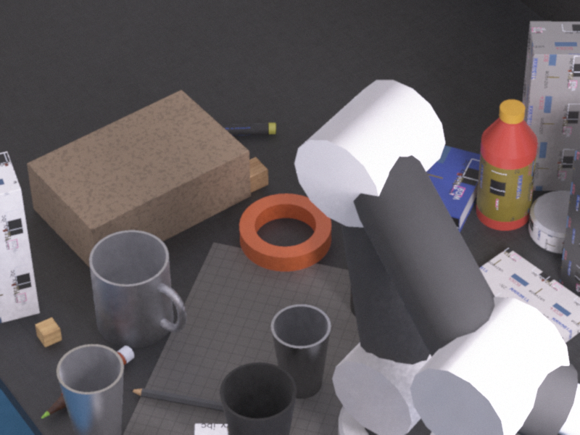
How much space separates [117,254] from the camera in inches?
88.30

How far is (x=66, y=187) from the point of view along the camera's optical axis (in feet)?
7.612

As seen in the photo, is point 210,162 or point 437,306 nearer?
point 437,306

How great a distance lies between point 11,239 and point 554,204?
2.191 feet

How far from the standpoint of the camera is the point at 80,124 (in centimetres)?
252.4

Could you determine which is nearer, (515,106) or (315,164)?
(315,164)

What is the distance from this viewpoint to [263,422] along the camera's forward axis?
6.635 ft

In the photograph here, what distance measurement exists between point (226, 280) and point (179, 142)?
0.631 feet

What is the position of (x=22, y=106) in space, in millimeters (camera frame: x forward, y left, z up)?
(2551, 358, 148)

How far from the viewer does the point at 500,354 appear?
1703 millimetres

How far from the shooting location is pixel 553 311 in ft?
7.371

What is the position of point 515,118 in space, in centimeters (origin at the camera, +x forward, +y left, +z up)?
(226.6, -26.8, 11.8)

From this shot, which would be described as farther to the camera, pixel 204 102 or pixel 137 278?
pixel 204 102

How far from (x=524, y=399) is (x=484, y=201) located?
673 millimetres

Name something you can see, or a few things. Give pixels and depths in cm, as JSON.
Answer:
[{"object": "cup", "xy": [93, 389], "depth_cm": 212.5}]

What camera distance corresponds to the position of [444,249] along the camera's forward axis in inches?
69.67

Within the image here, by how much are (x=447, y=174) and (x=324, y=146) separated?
61.4 centimetres

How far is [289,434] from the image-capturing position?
213.4 centimetres
